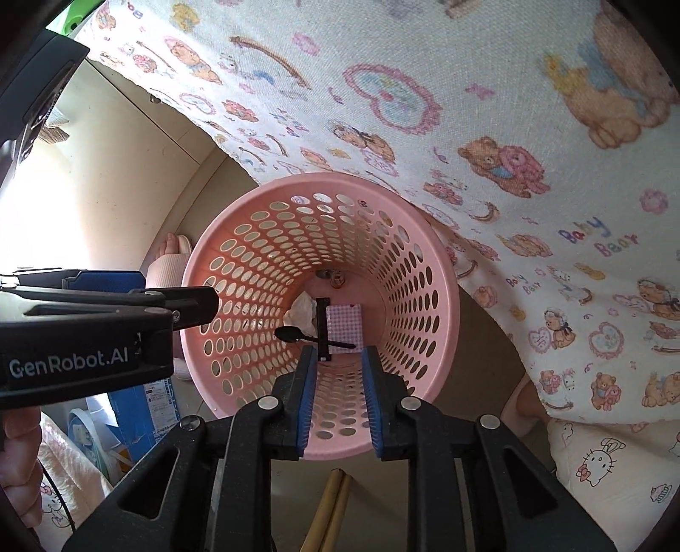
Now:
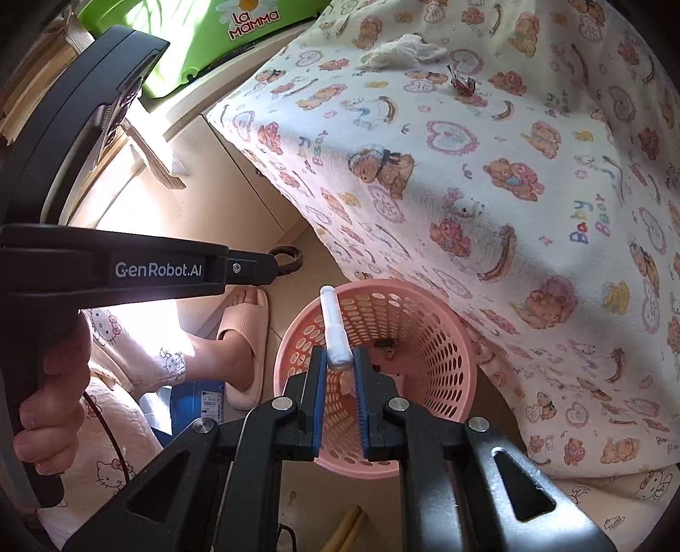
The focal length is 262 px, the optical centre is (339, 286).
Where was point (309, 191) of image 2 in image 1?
[167, 65]
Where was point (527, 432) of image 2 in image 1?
[534, 366]
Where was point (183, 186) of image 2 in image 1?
[66, 135]
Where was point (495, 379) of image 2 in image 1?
[481, 297]
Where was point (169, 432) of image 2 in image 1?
[116, 425]
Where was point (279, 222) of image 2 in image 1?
[190, 153]
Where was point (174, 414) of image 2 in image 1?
[115, 404]
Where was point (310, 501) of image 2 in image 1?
[287, 471]
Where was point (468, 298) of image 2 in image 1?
[429, 129]
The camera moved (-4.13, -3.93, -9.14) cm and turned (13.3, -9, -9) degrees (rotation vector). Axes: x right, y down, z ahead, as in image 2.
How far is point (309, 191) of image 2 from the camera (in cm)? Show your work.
Match in image 1: (167, 65)
Lens distortion: too large to triangulate
Depth ≈ 22.5 cm
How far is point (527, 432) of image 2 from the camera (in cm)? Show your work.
Match in image 1: (534, 366)
Lens distortion: too large to triangulate
Depth ≈ 22.3 cm
